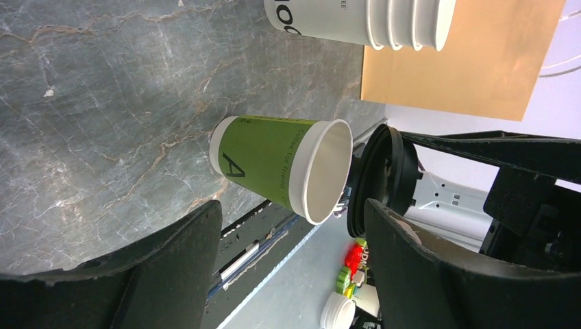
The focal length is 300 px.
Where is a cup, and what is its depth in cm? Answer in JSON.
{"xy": [283, 157], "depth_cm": 22.2}
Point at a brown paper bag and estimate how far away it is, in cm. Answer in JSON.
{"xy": [473, 79], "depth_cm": 47.7}
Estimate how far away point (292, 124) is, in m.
0.24
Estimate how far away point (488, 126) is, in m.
0.72
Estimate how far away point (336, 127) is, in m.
0.25
